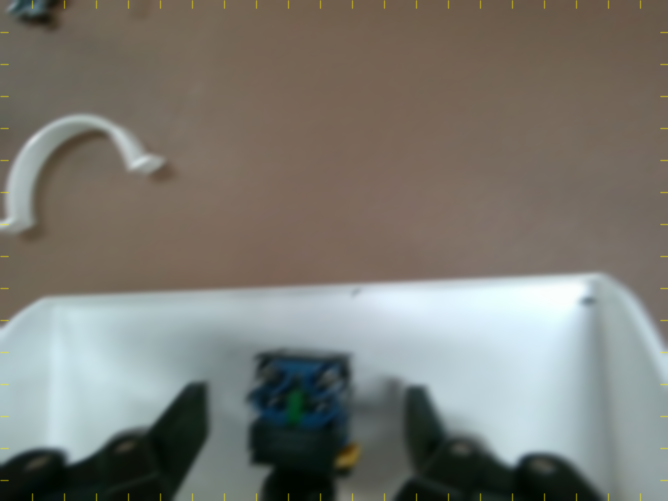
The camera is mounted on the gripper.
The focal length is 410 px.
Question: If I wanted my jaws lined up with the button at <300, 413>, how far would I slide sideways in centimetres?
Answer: left 0.3 cm

